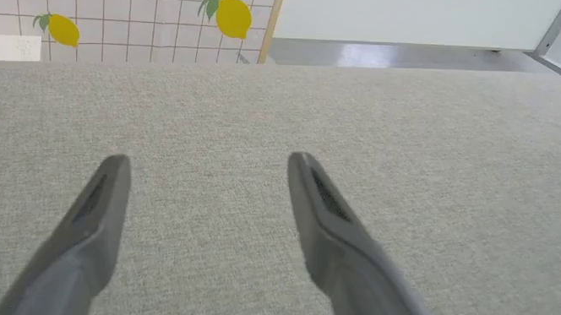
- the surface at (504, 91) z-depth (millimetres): 441
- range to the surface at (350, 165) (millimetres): 253
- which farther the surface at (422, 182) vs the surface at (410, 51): surface at (410, 51)
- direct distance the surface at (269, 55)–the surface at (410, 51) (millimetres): 484
